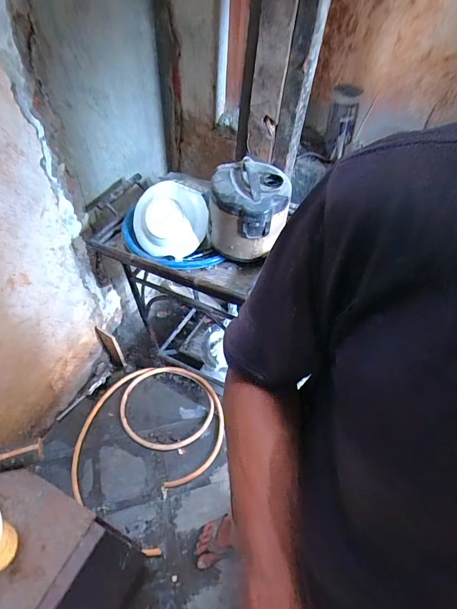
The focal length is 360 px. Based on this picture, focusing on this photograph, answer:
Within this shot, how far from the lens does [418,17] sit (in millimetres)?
1015

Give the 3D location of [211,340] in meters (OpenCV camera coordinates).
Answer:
(-0.067, 0.146, 1.448)

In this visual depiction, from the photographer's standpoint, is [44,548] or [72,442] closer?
[44,548]

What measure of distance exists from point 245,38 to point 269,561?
136.3cm

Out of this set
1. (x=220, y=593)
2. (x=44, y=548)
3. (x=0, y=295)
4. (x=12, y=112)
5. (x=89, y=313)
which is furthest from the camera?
(x=89, y=313)

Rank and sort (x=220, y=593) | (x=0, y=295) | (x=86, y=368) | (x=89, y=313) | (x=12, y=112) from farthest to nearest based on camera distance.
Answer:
(x=86, y=368) → (x=89, y=313) → (x=220, y=593) → (x=0, y=295) → (x=12, y=112)

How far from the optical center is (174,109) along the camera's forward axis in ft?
4.20

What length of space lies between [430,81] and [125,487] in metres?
1.65

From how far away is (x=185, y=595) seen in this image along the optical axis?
1.08 metres

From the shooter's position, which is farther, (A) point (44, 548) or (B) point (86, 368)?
(B) point (86, 368)

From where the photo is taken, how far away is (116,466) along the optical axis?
1289 millimetres

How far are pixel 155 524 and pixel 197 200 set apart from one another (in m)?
1.06

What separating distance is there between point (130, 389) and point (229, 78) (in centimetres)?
122.4

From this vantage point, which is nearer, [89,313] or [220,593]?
[220,593]

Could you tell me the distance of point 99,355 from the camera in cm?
153.5

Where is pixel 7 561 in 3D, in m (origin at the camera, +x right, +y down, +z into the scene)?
(-0.280, 0.327, 0.455)

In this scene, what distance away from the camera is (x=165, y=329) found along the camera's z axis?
192.8 centimetres

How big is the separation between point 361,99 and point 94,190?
35.31 inches

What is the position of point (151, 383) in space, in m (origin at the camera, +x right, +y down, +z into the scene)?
(-0.328, 0.337, 1.527)

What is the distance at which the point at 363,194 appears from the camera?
196 mm

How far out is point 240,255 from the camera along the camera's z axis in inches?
38.34

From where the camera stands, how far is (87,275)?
1278 millimetres

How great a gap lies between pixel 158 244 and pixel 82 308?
0.47 metres
